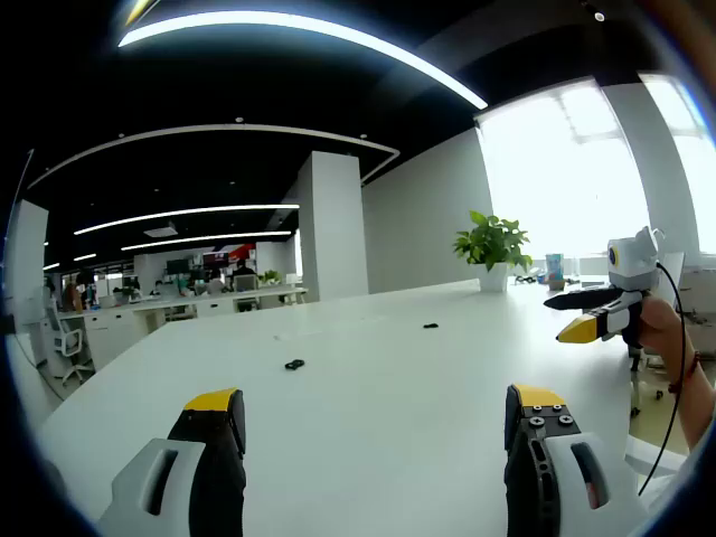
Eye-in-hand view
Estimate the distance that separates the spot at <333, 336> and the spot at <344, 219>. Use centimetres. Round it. 243
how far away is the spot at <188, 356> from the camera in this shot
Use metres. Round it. 0.33
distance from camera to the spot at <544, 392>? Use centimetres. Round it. 8
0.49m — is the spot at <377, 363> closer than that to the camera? Yep
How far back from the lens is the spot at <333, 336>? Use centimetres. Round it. 48
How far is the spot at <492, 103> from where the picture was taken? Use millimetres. 1714
